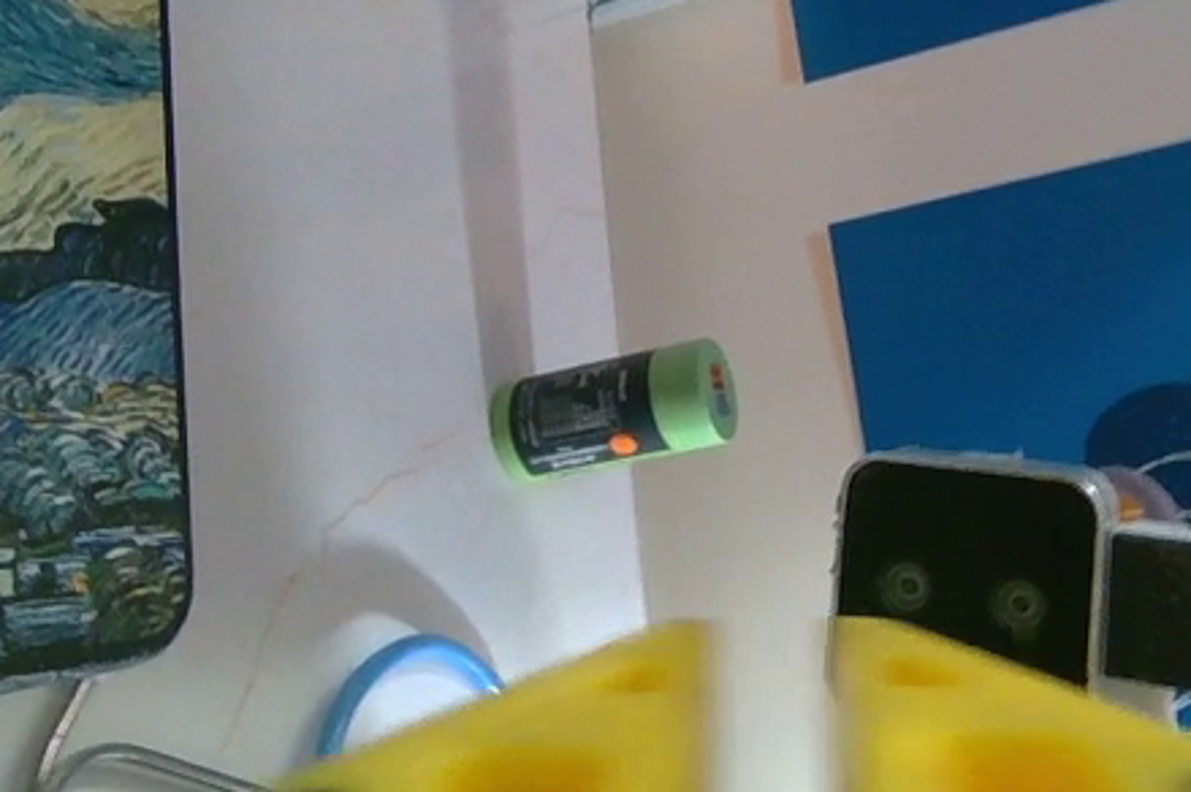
Q: Check whether the width of the green cylinder at (617, 408) is under 0.02 m.
A: no
Q: What's the distance between the green cylinder at (617, 408) and the starry-night box at (4, 248)? Tell me briefly.
A: Looks like 0.311 m.
Q: What is the length of the green cylinder at (617, 408) at its widest or tallest, whichever is longer? Tell me briefly.
A: Looks like 0.117 m.
Q: Estimate the camera's range to the green cylinder at (617, 408). Tell me briefly.
A: About 0.488 m.
